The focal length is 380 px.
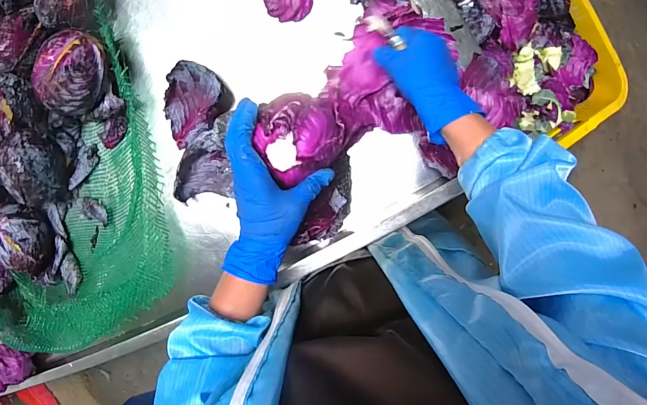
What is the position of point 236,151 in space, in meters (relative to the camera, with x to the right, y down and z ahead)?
(-0.090, -0.052, 0.384)

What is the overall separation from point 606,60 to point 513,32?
0.929 ft

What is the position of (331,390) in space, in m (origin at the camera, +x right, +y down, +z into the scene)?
(0.005, 0.126, 0.233)

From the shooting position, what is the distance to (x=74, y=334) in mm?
484

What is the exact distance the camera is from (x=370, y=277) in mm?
391

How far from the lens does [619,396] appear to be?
0.131 metres

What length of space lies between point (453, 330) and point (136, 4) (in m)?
0.604

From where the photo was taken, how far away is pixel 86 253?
538mm

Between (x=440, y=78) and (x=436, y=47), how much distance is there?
4.5 cm

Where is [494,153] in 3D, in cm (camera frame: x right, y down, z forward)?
(15.5, -4.2, 32.1)

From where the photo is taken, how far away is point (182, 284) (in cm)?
55.1

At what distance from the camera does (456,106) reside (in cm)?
35.0

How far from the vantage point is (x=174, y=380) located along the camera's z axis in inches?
12.99

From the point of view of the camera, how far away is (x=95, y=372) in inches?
59.43

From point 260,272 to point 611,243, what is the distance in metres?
0.335

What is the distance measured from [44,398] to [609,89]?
2779 millimetres

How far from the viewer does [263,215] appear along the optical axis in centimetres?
38.8

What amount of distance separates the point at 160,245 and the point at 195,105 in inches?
7.82
